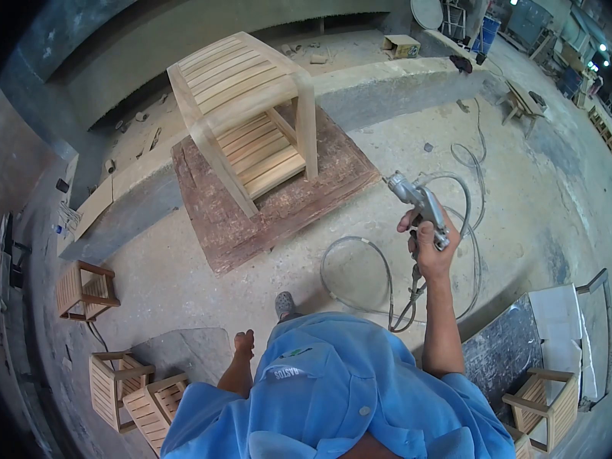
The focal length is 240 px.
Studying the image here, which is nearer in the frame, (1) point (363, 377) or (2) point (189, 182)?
(1) point (363, 377)

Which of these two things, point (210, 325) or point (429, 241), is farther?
point (210, 325)

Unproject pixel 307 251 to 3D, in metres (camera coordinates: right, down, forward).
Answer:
(0.011, 0.137, 1.452)

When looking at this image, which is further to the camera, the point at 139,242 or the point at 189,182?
the point at 139,242

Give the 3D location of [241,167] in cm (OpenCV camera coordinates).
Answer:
(-22.1, -20.9, 76.4)

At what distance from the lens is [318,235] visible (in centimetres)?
147.1

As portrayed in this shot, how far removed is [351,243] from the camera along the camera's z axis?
1.44 m

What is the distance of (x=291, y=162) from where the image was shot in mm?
760

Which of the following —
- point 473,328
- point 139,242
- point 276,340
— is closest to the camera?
point 276,340

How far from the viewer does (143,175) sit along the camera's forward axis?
3.812 feet

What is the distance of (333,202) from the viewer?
32.97 inches

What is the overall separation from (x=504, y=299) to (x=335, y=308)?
122.2 centimetres

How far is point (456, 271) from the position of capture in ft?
4.20

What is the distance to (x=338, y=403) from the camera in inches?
7.40

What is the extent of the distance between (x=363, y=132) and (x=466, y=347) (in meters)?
1.66

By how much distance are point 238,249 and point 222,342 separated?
866mm

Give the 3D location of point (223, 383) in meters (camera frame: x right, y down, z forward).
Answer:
(-0.184, 0.326, 0.402)

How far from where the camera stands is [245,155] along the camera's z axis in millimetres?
774

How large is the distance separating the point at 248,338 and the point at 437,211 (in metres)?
0.62

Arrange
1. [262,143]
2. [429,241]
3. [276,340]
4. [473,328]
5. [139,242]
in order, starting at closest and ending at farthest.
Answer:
1. [429,241]
2. [276,340]
3. [262,143]
4. [473,328]
5. [139,242]

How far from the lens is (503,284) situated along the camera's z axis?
3.891ft

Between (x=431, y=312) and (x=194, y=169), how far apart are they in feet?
3.31

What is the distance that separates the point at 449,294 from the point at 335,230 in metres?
1.17
